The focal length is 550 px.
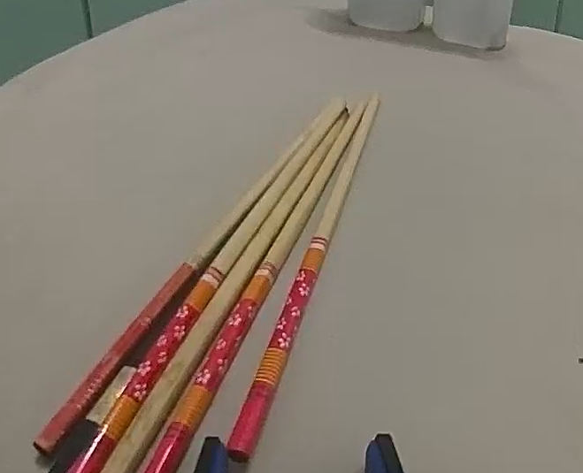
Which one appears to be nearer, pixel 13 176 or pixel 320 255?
pixel 320 255

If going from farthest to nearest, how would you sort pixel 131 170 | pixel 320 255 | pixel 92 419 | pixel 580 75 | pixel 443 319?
pixel 580 75
pixel 131 170
pixel 320 255
pixel 443 319
pixel 92 419

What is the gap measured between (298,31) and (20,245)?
328 millimetres

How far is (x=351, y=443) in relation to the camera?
132 mm

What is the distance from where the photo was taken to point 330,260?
0.637ft

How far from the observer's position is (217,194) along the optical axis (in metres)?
0.232

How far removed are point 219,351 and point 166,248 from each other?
62mm

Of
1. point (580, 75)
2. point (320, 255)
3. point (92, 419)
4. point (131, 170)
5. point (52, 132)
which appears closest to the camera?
point (92, 419)

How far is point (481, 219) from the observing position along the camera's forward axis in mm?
214

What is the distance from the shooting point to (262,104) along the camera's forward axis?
0.314m

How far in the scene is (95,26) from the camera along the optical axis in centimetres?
145.2

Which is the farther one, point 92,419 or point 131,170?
point 131,170

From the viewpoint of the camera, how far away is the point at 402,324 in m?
0.167

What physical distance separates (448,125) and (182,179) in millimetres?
148

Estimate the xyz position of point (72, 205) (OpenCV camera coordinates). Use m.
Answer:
(-0.098, -0.016, 0.231)

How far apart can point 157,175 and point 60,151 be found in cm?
7.3

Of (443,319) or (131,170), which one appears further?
(131,170)

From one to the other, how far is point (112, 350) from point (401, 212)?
12.5cm

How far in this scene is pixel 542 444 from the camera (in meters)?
0.128

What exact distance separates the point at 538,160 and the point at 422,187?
0.077m

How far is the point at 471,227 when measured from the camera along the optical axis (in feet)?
0.687

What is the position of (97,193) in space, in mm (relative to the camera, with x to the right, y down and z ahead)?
(-88, -21, 238)

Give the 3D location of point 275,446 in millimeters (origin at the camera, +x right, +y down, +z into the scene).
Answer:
(-4, 53, 132)
